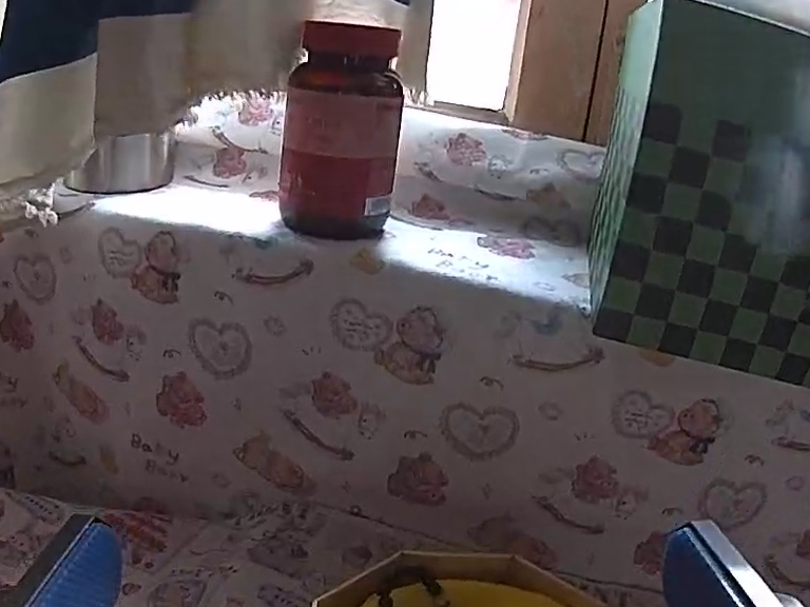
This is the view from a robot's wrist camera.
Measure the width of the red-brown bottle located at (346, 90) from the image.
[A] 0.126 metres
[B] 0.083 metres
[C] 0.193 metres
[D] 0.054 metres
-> D
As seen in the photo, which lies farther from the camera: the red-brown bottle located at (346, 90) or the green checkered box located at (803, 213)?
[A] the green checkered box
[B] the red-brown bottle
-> B
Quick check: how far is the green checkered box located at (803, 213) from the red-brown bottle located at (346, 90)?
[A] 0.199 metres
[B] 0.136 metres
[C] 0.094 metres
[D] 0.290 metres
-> A
